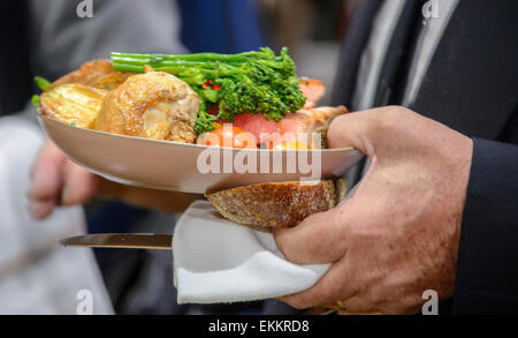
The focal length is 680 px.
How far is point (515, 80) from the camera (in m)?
0.50
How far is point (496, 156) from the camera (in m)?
0.44
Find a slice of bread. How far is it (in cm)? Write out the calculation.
Location: (276, 202)
Edge pixels: (215, 208), (344, 194)
Span in the image = √((344 - 215)² + (208 - 194)²) = 130 px
Physical span ≈ 9.0 cm
Depth = focal length × physical span / span in the image = 680 × 9.0 / 130 = 47.1 cm
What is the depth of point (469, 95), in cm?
52.1
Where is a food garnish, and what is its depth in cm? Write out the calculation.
Location: (229, 82)
Edge pixels: (114, 64), (305, 98)
Span in the image = √((305 - 114)² + (98 - 64)²) = 194 px
Physical span ≈ 13.8 cm
Depth = focal length × physical span / span in the image = 680 × 13.8 / 194 = 48.4 cm
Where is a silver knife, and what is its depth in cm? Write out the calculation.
Location: (121, 241)
Edge pixels: (60, 241), (172, 241)
Span in the image = 172 - 60 = 112 px
Physical span ≈ 8.2 cm
Depth = focal length × physical span / span in the image = 680 × 8.2 / 112 = 49.8 cm
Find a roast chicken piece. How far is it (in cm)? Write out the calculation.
Location: (151, 109)
Edge pixels: (101, 109), (198, 109)
Span in the image = 198 - 101 = 97 px
Physical span ≈ 6.5 cm
Depth = focal length × physical span / span in the image = 680 × 6.5 / 97 = 45.6 cm
